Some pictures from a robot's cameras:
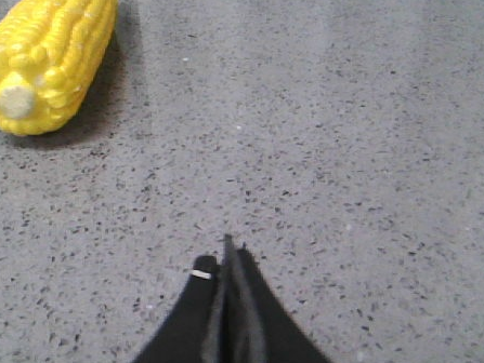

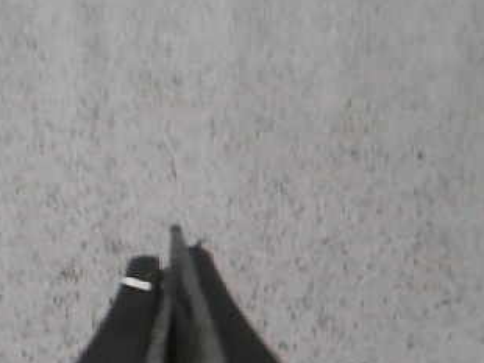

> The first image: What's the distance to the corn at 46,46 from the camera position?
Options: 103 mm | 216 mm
216 mm
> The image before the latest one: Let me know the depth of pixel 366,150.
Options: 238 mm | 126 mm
238 mm
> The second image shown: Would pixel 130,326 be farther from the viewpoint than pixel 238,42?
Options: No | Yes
No
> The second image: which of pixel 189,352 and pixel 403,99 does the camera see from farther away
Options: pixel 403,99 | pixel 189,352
pixel 403,99
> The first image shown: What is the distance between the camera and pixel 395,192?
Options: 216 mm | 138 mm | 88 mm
216 mm
